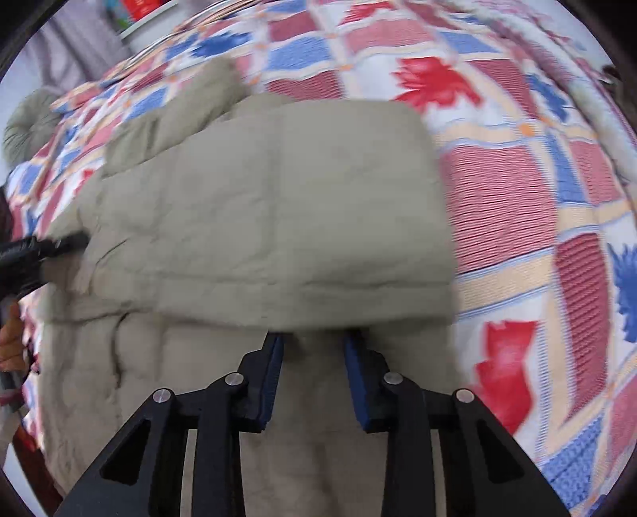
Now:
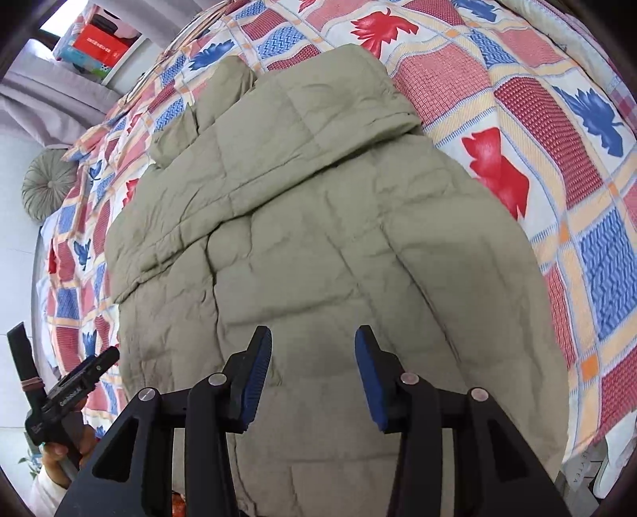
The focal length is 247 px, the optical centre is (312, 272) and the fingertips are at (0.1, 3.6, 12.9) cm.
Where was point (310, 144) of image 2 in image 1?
[266, 263]
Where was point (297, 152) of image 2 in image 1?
[241, 272]
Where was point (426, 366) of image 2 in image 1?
out of view
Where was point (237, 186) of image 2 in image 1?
[157, 271]
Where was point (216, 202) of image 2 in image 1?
[133, 275]
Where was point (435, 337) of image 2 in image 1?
out of view
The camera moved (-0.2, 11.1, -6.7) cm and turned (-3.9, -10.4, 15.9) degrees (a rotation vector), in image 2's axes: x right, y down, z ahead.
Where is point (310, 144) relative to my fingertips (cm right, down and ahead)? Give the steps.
Same point in image 1: (266, 263)
Lens distortion: too large to triangulate
Estimated depth ≈ 19.8 cm
Right of the camera ≈ -0.1 cm
Down from the camera ≈ -11.4 cm
From the fingertips = (right, down, depth) - fingertips = (-0.1, -11.4, 19.8) - (0.1, 3.6, 12.9) = (-0.2, -15.0, 6.9) cm
Between the fingers? no
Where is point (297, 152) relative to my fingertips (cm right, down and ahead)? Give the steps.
Same point in image 1: (241, 272)
Lens distortion: too large to triangulate
Estimated depth ≈ 20.3 cm
Right of the camera ≈ -1.3 cm
Down from the camera ≈ -10.8 cm
From the fingertips = (right, down, depth) - fingertips = (-1.3, -10.8, 20.3) - (0.1, 3.6, 12.9) = (-1.4, -14.4, 7.4) cm
Between the fingers? no
